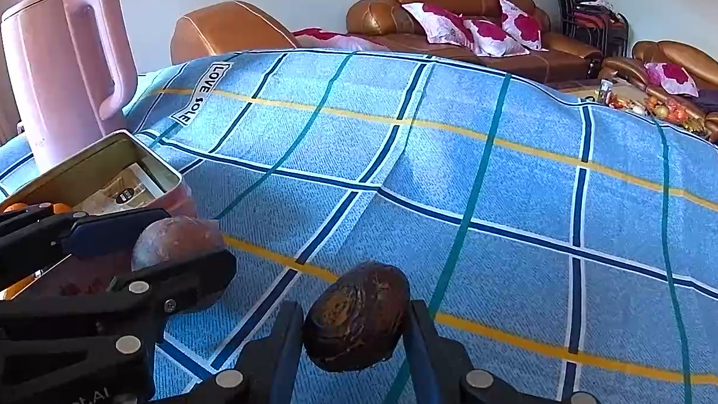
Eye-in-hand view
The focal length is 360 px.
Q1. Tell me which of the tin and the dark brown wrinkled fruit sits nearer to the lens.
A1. the dark brown wrinkled fruit

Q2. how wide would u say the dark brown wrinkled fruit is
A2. ~29mm

